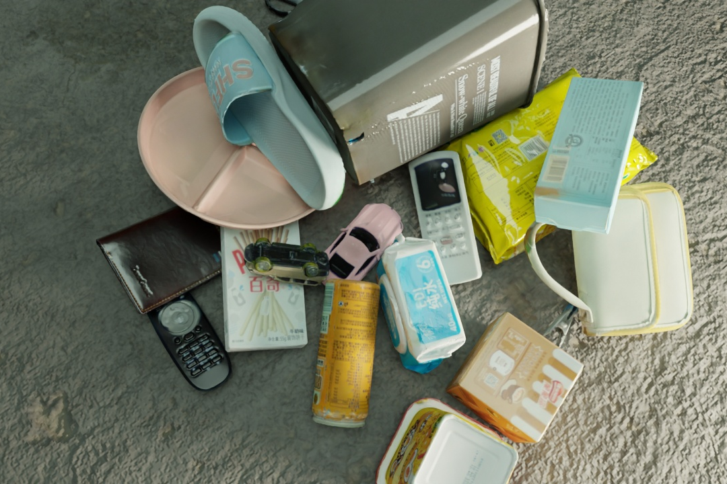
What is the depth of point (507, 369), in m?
0.60
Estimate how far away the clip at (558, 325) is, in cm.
69.4
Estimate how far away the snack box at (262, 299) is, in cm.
67.5
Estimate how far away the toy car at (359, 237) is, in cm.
69.9
